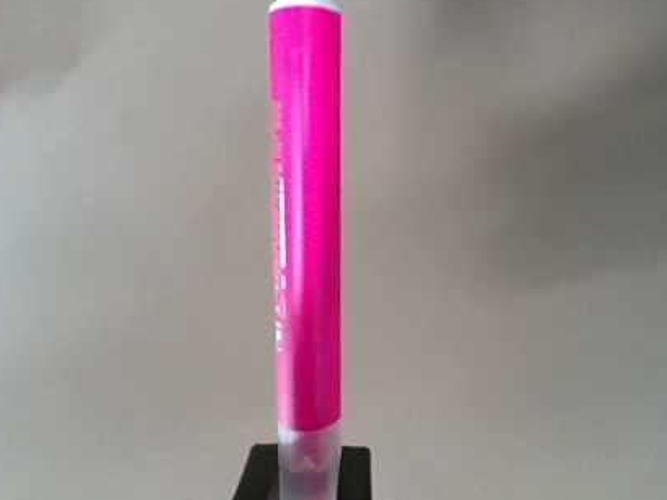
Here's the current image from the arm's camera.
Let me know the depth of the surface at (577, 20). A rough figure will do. 191 millimetres.
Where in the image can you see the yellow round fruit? I don't see a yellow round fruit.
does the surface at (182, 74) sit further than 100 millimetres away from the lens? Yes.
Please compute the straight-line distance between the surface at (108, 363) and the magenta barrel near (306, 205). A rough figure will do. 292 millimetres.
